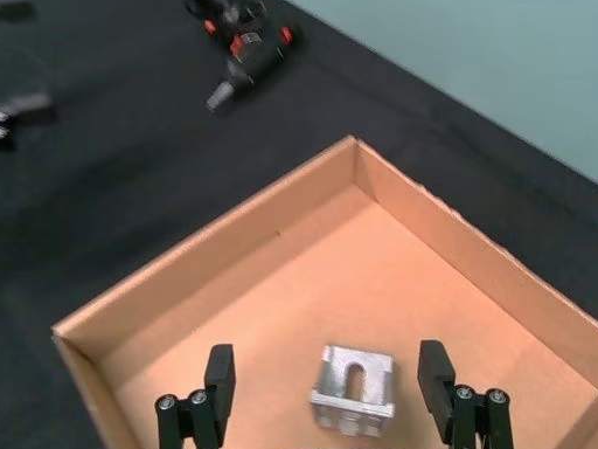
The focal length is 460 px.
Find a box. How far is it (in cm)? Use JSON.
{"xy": [343, 254], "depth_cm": 28.5}
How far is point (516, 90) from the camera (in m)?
0.634
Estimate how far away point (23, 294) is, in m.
0.281
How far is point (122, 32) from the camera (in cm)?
45.7
